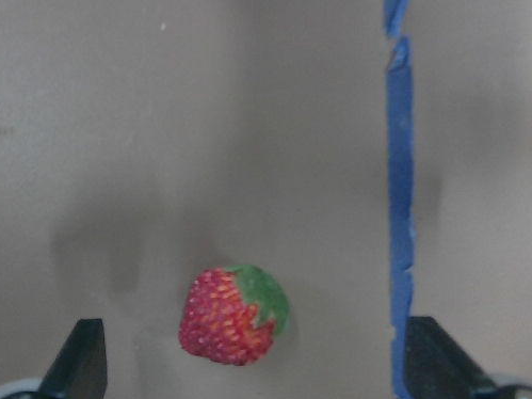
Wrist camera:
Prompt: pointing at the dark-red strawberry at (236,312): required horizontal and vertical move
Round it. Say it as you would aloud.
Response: Left: one centimetre; up: one centimetre

